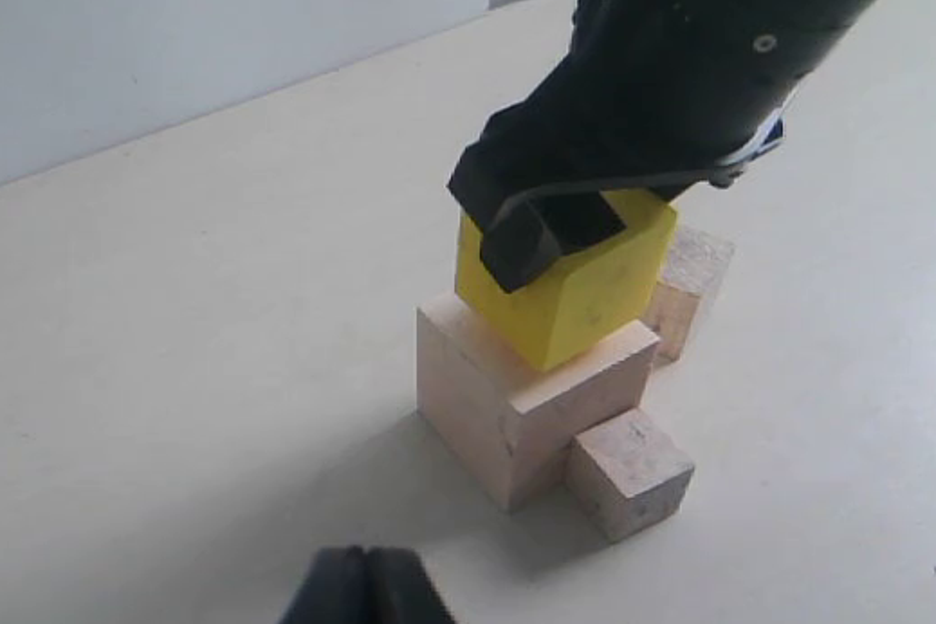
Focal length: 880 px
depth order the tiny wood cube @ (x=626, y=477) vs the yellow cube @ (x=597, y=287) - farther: The tiny wood cube
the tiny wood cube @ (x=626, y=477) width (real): 0.052 meters
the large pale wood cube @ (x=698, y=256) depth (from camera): 0.477 meters
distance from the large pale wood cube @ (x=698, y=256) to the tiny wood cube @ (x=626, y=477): 0.146 meters
